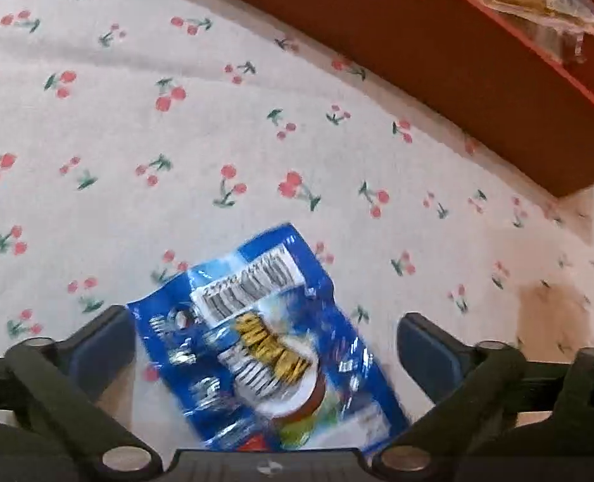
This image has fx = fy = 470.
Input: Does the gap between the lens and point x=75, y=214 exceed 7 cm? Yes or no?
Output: Yes.
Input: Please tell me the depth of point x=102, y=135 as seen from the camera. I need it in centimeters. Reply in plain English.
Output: Point x=102, y=135 lies at roughly 16.9 cm from the camera.
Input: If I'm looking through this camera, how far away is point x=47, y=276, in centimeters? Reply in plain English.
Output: Seen from the camera, point x=47, y=276 lies at a depth of 14.8 cm.
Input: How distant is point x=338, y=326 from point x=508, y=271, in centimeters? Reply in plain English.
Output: The segment joining point x=508, y=271 and point x=338, y=326 has a length of 11.5 cm.
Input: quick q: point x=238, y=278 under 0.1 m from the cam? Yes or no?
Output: No.
